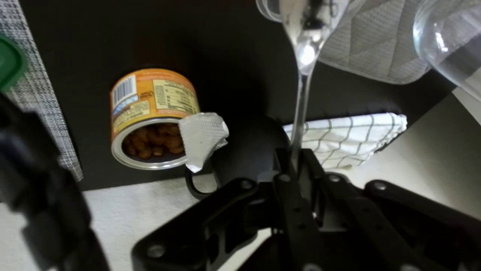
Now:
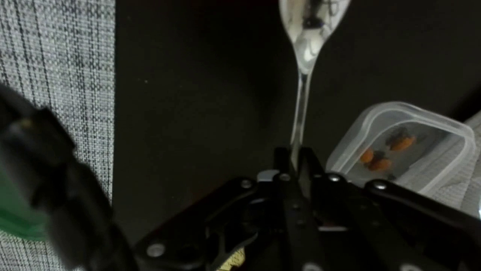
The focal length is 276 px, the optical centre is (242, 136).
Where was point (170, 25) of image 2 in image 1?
out of view
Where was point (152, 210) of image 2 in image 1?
[89, 61]
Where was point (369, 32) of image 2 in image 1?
out of view
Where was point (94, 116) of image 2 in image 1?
out of view
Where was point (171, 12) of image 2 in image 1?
out of view
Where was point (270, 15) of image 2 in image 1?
out of view
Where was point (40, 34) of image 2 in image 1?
out of view
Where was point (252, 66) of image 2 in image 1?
out of view
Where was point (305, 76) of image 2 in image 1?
moved
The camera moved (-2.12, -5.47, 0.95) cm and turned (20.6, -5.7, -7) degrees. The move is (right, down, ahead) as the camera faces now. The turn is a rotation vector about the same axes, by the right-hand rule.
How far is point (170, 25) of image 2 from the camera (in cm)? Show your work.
Same point in image 1: out of view, so can't triangulate
Depth ≈ 15.1 cm
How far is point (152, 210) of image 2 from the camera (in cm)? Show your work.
Same point in image 1: (89, 61)
Lens distortion: small
Corrected for the turn = (89, 61) rotated by (-20.6, 5.7, 7) degrees = (132, 148)
Parallax in y = 148 - 210 = -62 px
Pixels from centre = 148 - 136 = 12 px
Depth = (focal length · move down - pixels from centre · move ahead) / parallax = (276 · (-5.47) - 12 · 0.95) / (-62) = (-1509.72 - 11.4) / (-62) = -1521.12 / (-62) = 24.5 cm
